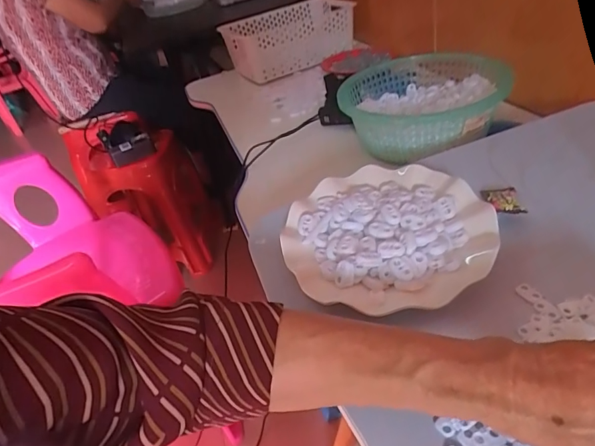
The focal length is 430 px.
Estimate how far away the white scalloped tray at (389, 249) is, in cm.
37.5
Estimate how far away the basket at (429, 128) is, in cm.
61.6
